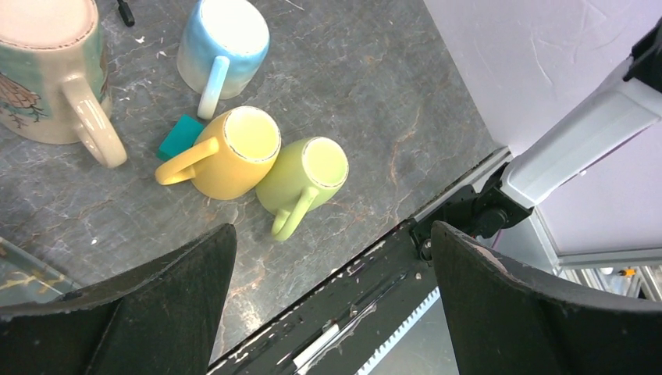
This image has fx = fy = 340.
[request] If paper is unrolled rightward across the image from beyond both, which of the green mug near 304,180 or the cream mug near 54,64 vanishes under it second?
A. the green mug
B. the cream mug
[reply] A. the green mug
[request] To slide the blue-grey mug near 224,46 horizontally in the image until it touches the cream mug near 54,64, which way does the blue-grey mug near 224,46 move, right or left?
A. left
B. right
[reply] A. left
[request] After spinning the image half a turn, is the yellow mug near 226,163 on the right-hand side?
A. yes
B. no
[reply] A. yes
[request] If the robot must leave behind whichever item appears nearer the bottom of the photo, which of the cream mug near 54,64 or the yellow mug near 226,163 does it take?
A. the cream mug
B. the yellow mug
[reply] A. the cream mug
